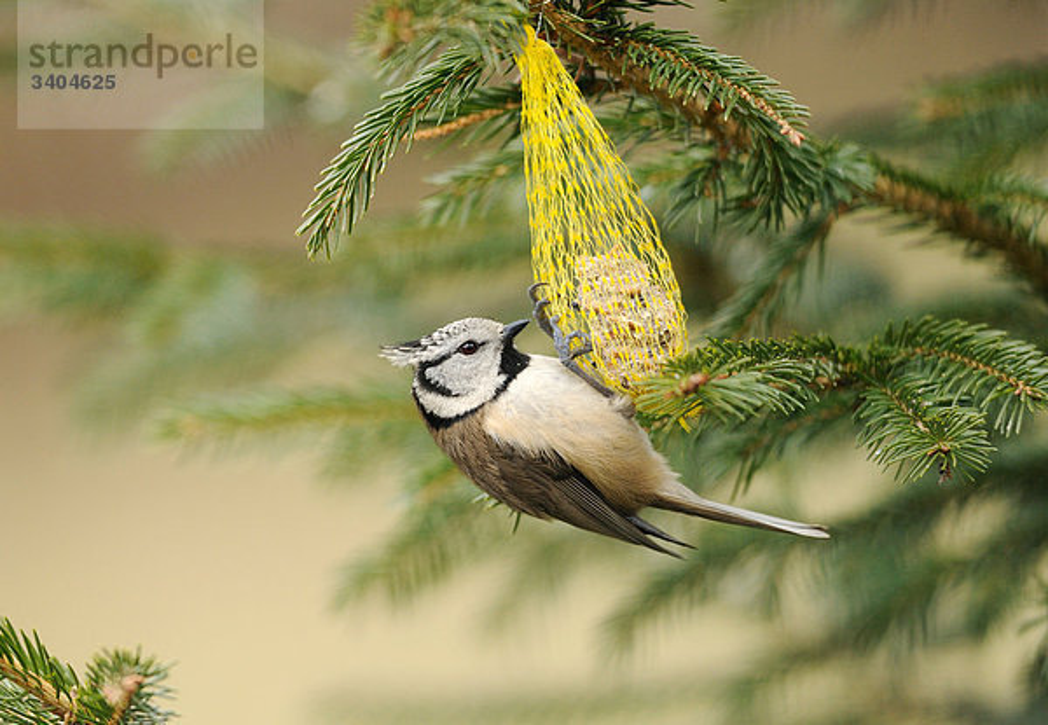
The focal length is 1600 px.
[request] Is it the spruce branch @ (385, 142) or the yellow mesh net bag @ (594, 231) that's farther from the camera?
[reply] the yellow mesh net bag
